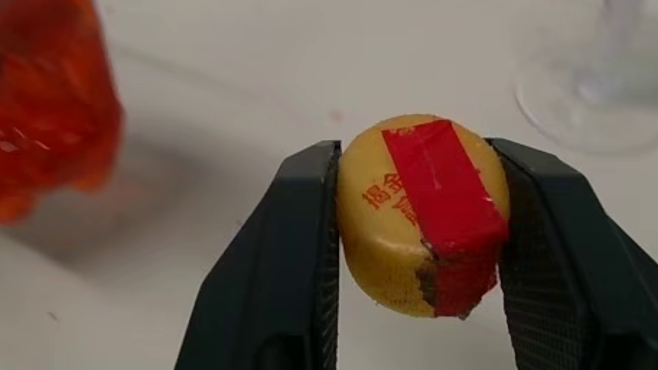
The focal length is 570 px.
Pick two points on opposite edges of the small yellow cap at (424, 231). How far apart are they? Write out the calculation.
Real span ≈ 3.1 cm
Edges: (424, 114), (424, 317)
Span in the image = 317 - 114 = 203 px
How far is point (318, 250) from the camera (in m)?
0.066
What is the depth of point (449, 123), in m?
0.090
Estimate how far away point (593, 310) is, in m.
0.060
